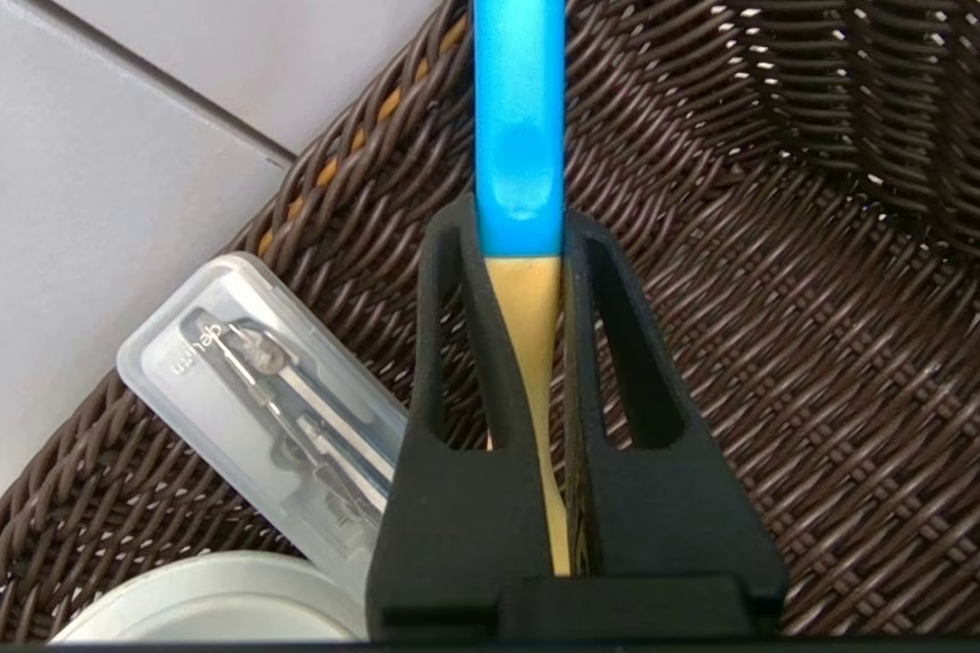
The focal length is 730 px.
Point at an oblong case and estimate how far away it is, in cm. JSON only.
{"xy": [277, 407], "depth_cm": 15.2}
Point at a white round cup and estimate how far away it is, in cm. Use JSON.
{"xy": [218, 609], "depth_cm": 18.6}
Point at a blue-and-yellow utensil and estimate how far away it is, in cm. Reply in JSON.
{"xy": [520, 70], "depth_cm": 11.7}
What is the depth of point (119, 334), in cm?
19.0
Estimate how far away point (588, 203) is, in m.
0.21
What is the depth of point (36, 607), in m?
0.20
